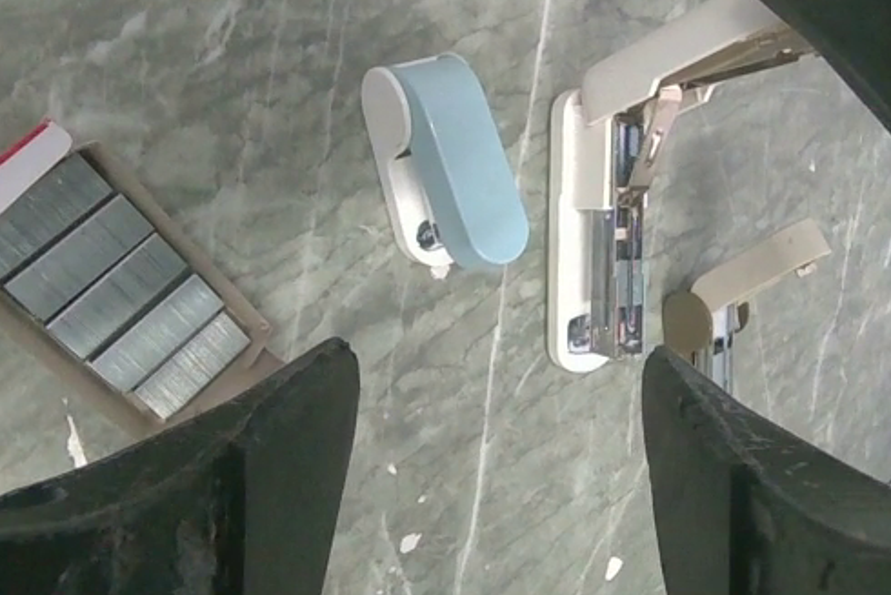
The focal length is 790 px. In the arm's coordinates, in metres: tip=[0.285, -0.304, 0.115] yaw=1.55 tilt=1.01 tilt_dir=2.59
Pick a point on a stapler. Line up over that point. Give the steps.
Stapler: at (442, 166)
Going straight down, the gripper lands at: (280, 297)
Gap right in the picture ≈ 0.033 m
Gap up in the picture ≈ 0.039 m
Picture right, in the arm's axes = (cos(yaw), sin(yaw)) = (cos(1.55), sin(1.55)) = (0.021, 1.000)
Picture up, in the arm's axes = (-sin(yaw), cos(yaw)) = (-1.000, 0.021)
Move = gap right · picture right + gap up · picture up = 0.033 · (0.021, 1.000) + 0.039 · (-1.000, 0.021) = (-0.038, 0.034) m
Target = tip + move = (0.285, -0.304) + (-0.038, 0.034) = (0.247, -0.270) m
Distance to move = √((-0.038)² + 0.034²) = 0.051 m
Lined up already (within 0.02 m)? 0.051 ≥ 0.02, so no
